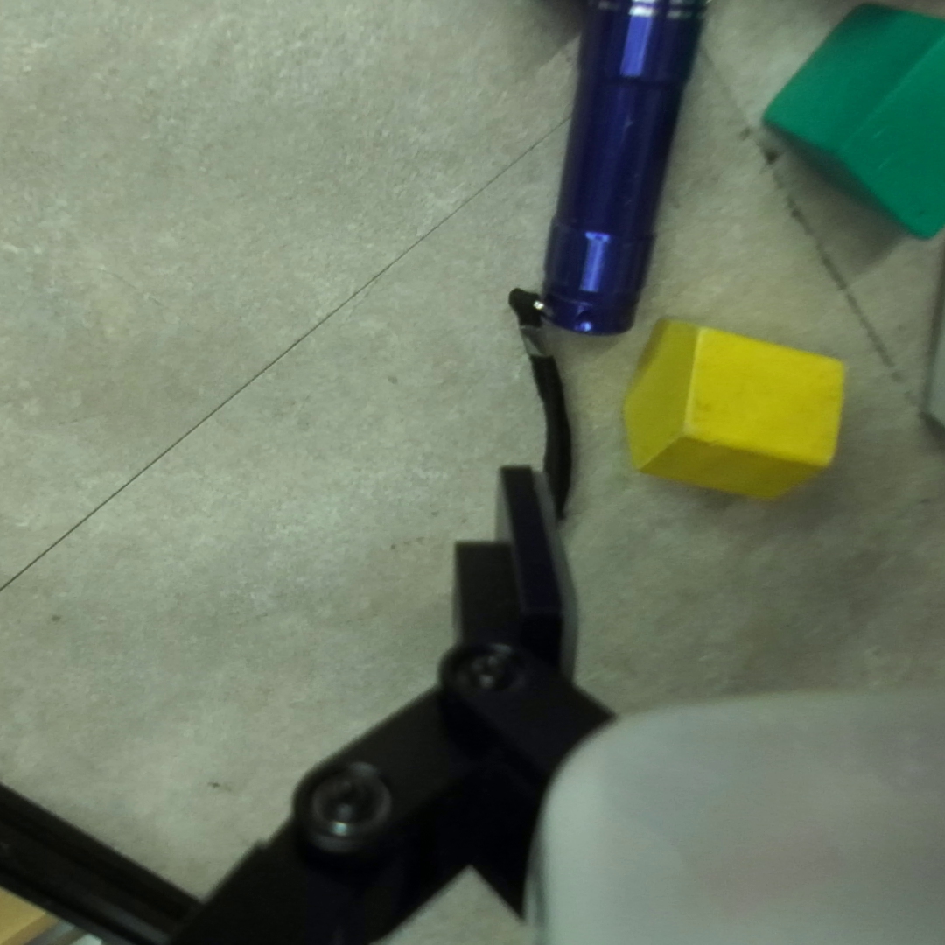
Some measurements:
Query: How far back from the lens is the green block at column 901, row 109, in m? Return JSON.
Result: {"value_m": 0.185}
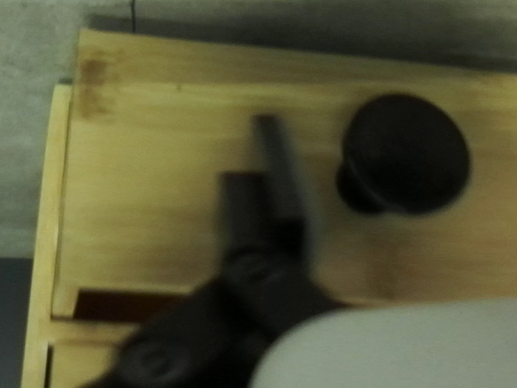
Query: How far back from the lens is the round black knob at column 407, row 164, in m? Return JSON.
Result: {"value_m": 0.169}
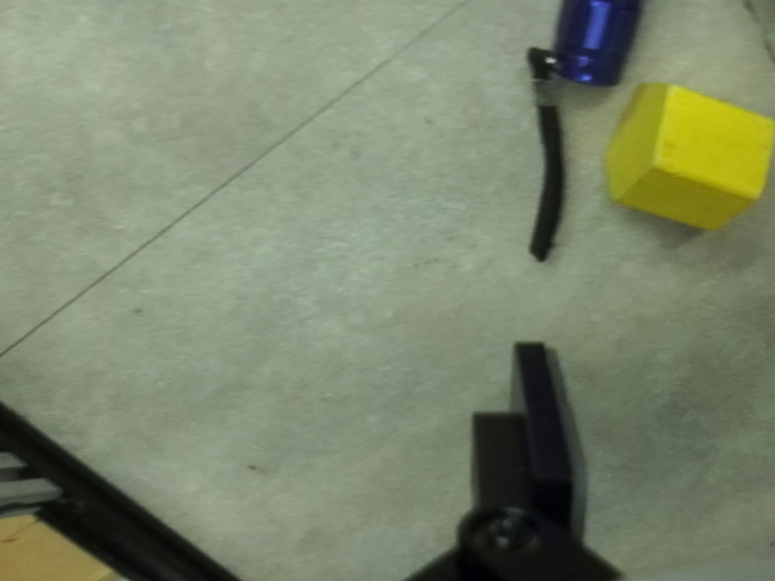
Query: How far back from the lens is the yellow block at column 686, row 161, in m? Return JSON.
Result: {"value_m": 0.272}
